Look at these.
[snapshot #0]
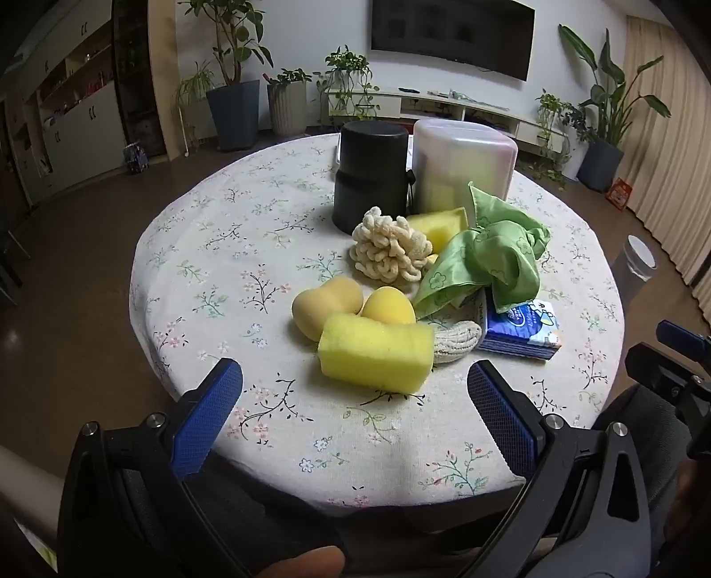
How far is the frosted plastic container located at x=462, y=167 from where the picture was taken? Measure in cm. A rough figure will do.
It's roughly 24 centimetres from the lens.

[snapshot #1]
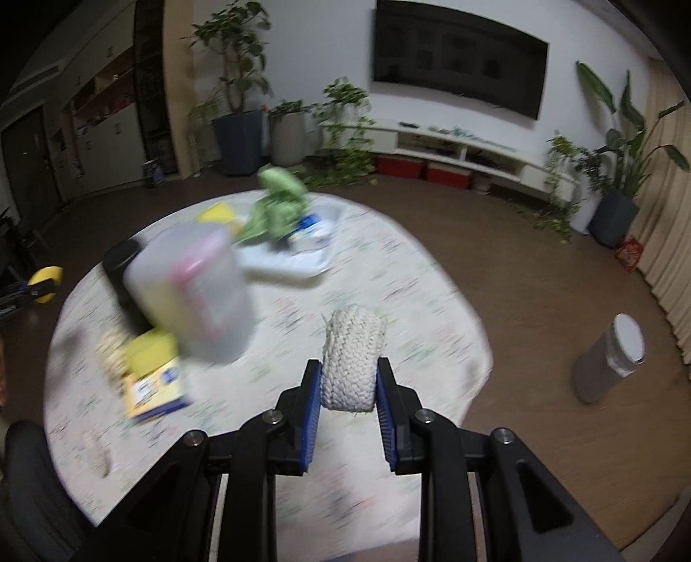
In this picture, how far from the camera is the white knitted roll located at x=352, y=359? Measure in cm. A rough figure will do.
Roughly 10 centimetres.

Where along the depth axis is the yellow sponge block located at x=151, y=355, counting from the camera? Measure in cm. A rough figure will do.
It's roughly 21 centimetres from the lens.

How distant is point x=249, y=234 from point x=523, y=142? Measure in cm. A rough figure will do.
Somewhere around 223 centimetres.

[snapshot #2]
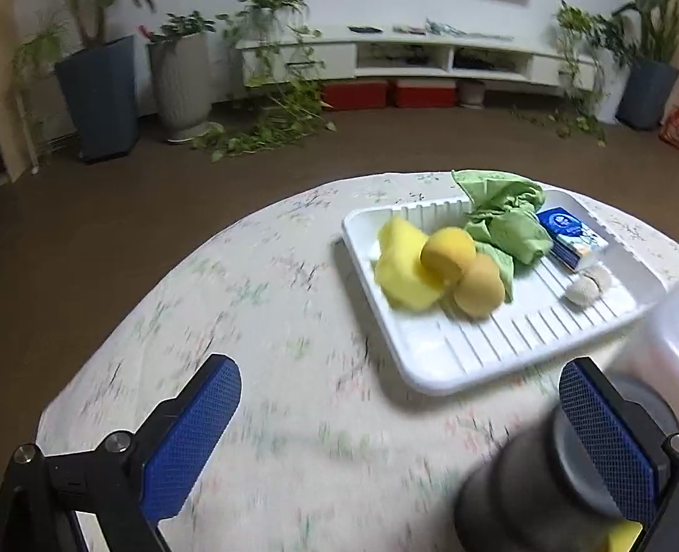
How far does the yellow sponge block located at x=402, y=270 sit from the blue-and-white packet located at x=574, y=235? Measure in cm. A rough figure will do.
I get 19 centimetres.

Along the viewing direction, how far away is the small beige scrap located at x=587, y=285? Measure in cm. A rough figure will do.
Somewhere near 29 centimetres.

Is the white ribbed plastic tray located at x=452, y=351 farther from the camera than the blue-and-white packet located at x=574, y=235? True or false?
false

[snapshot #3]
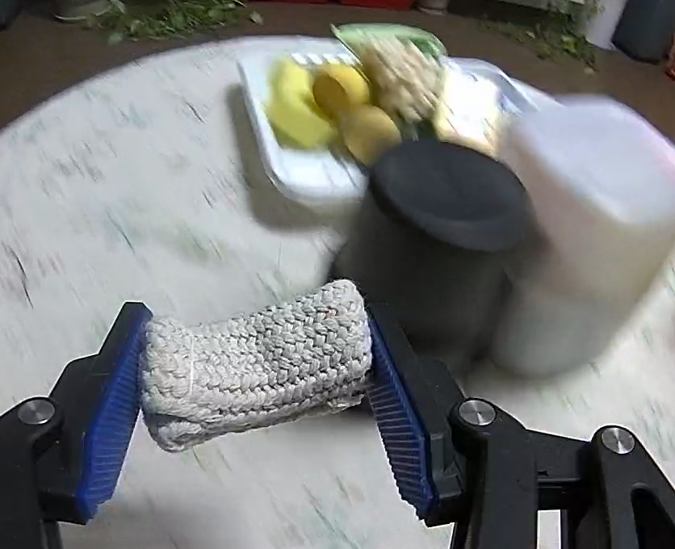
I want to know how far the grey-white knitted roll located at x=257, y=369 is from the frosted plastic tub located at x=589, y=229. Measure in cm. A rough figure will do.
Best guess: 15 centimetres.

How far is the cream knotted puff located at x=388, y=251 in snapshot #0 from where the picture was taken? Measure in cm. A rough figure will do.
Looks like 23 centimetres.

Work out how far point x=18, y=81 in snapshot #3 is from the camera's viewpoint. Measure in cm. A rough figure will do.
The depth is 118 centimetres.

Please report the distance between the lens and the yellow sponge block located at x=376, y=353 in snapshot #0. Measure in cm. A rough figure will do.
That's 14 centimetres.

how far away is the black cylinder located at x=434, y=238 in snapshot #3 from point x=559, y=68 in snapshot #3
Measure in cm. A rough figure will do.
Estimated: 206 centimetres.

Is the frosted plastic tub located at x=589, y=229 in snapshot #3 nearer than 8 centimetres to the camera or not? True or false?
false

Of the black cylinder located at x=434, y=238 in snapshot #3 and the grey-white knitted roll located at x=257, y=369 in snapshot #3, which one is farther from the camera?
I think the black cylinder.

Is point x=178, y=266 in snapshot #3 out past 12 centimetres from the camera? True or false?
true

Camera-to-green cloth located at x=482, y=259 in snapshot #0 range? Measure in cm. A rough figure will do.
Looks like 19 centimetres.

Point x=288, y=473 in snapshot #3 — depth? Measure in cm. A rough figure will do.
21 centimetres, roughly.

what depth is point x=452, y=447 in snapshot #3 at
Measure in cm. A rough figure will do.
The depth is 8 centimetres.

